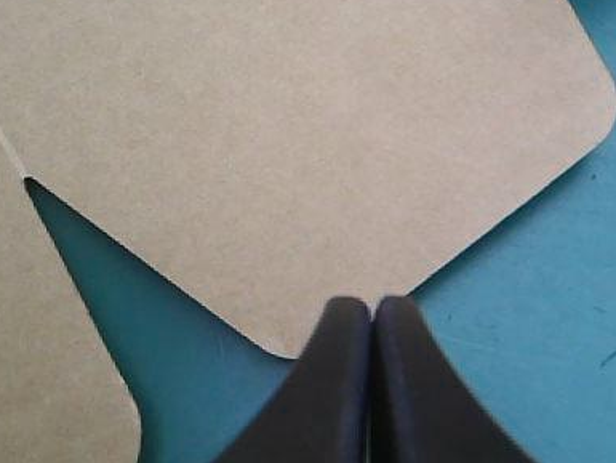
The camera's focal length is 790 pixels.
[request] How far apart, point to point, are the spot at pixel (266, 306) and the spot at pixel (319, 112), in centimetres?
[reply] Roughly 6.0 cm.
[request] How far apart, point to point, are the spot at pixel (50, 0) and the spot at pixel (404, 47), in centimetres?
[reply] Roughly 11.5 cm.
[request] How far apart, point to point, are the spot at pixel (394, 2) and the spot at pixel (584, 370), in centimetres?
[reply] Roughly 12.3 cm.
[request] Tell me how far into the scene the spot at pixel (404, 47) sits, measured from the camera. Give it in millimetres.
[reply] Roughly 240 mm.
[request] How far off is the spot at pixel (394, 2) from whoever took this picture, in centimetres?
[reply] Roughly 24.4 cm.
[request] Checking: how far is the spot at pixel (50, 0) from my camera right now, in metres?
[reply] Roughly 0.255 m.
